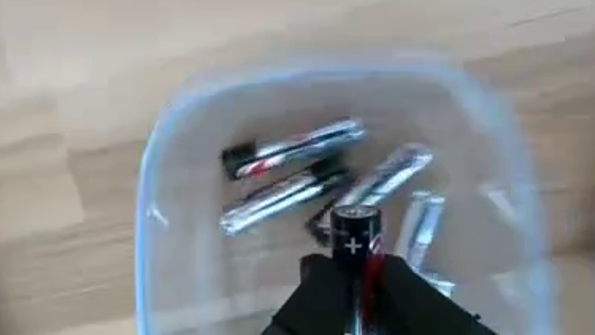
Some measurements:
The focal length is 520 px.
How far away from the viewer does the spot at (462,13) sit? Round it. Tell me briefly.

Somewhere near 6 in.

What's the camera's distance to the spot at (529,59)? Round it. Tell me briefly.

Close to 6 in.

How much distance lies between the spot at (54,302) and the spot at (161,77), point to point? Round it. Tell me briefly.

Just about 3 in.

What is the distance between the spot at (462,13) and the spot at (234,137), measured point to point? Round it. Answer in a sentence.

The distance is about 3 in.

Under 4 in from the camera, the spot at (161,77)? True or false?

False.

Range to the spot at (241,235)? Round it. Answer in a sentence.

The camera is 7 in from the spot at (241,235).

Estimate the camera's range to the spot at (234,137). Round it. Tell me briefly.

Depth: 7 in.

